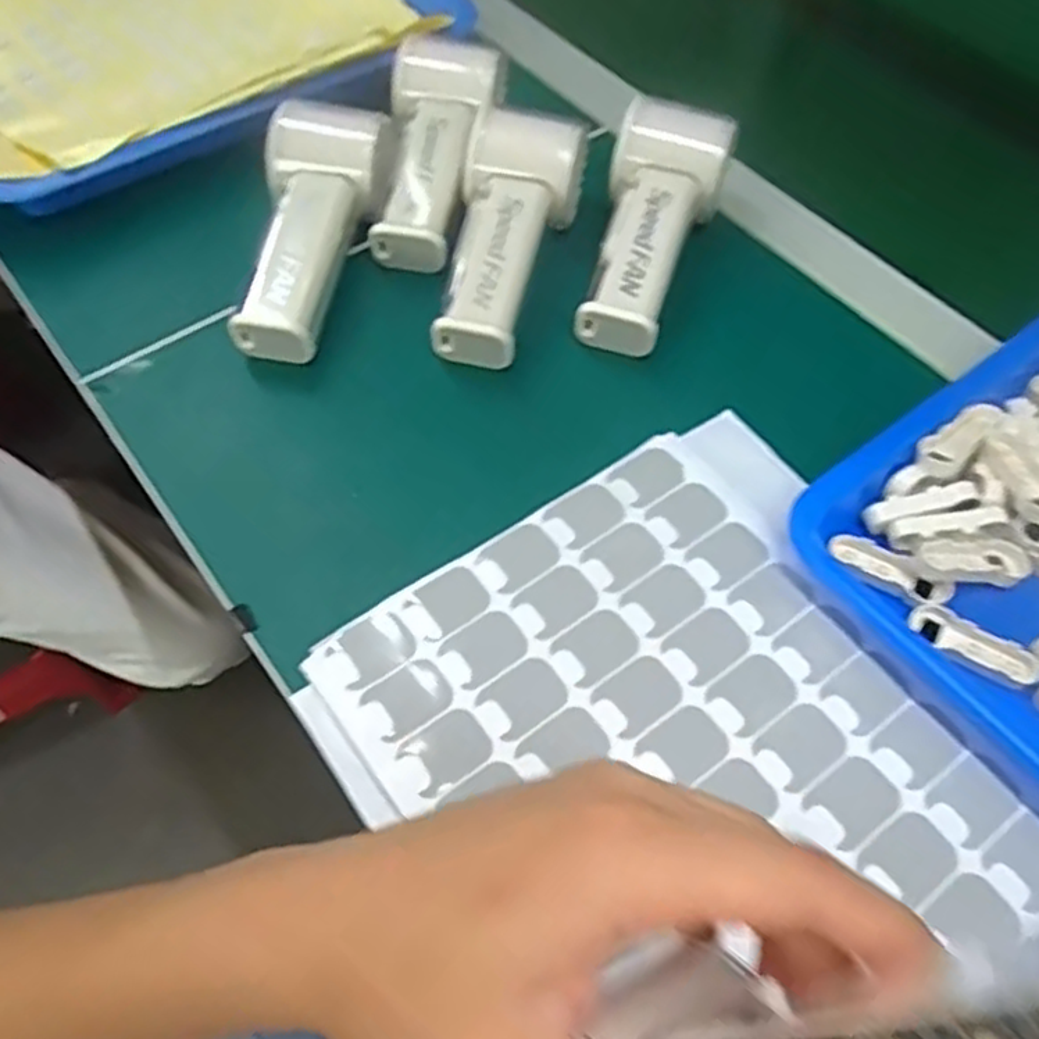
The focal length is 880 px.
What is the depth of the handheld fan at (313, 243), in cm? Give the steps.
Opposite edges: (337, 105), (285, 362)
Actual span ~ 13.8 cm
Apparent span = sqrt((337 - 285)**2 + (362 - 105)**2) = 262 px
Depth = focal length * actual span / apparent span = 880 * 13.8 / 262 = 46.4 cm
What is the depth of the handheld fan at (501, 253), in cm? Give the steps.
Opposite edges: (535, 112), (481, 369)
Actual span ~ 13.8 cm
Apparent span = sqrt((535 - 481)**2 + (369 - 112)**2) = 263 px
Depth = focal length * actual span / apparent span = 880 * 13.8 / 263 = 46.2 cm
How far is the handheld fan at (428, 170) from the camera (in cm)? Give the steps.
Opposite edges: (454, 40), (419, 272)
Actual span ~ 13.2 cm
Apparent span = sqrt((454 - 419)**2 + (272 - 40)**2) = 235 px
Depth = focal length * actual span / apparent span = 880 * 13.2 / 235 = 49.4 cm
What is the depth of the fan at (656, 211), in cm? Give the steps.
Opposite edges: (685, 105), (613, 353)
Actual span ~ 13.5 cm
Apparent span = sqrt((685 - 613)**2 + (353 - 105)**2) = 258 px
Depth = focal length * actual span / apparent span = 880 * 13.5 / 258 = 46.0 cm
